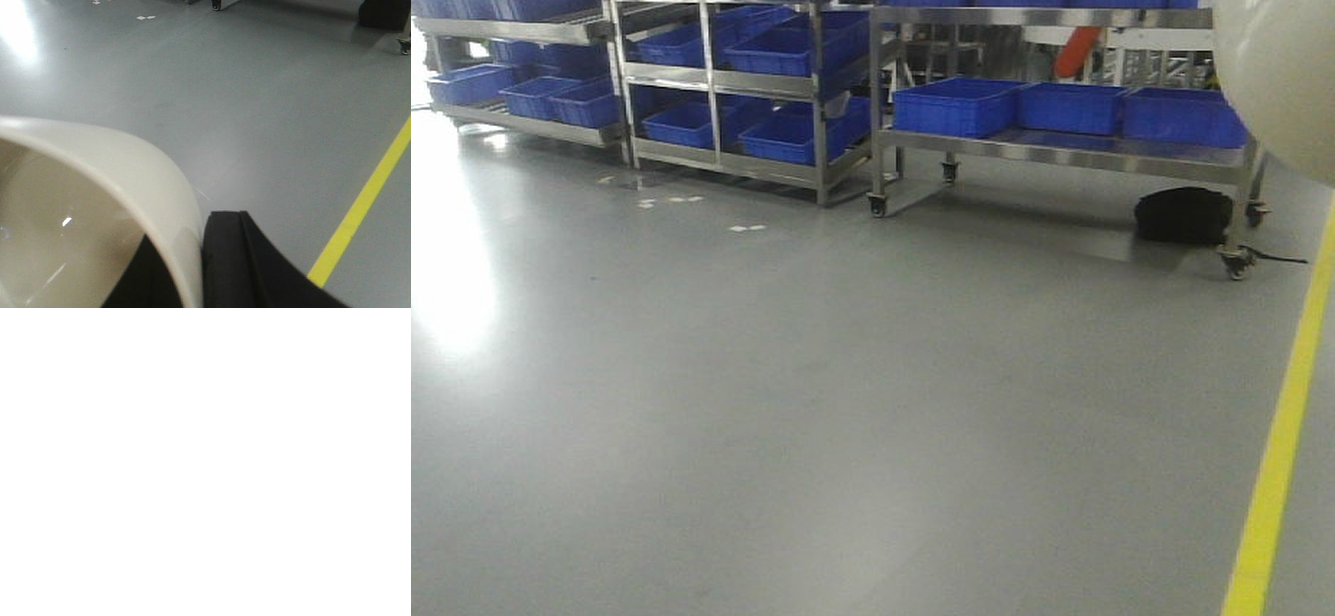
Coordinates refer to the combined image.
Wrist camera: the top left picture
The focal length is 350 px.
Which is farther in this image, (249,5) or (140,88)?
(249,5)

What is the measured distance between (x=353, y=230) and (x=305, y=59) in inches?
47.02

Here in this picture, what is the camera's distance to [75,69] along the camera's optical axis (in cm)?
211.6

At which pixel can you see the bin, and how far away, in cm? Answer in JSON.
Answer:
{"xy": [136, 167], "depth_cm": 11.6}

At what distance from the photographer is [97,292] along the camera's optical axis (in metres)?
0.169

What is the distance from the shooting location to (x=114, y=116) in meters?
1.766

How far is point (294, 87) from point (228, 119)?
0.447 meters

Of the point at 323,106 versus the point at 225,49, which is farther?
the point at 225,49

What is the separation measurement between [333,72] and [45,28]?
6.759 ft

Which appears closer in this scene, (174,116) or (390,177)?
(390,177)

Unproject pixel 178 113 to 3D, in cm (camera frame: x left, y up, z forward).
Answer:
(13.6, 20.3, 176.1)

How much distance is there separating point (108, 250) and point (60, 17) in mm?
2977

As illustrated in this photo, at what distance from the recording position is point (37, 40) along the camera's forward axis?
2438mm

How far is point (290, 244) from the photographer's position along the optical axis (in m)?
1.215

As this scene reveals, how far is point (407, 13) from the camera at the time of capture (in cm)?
223.8

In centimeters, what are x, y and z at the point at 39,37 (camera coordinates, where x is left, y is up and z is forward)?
(118.3, 83.4, 246.5)

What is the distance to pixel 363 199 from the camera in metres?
1.342

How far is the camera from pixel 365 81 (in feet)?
6.259
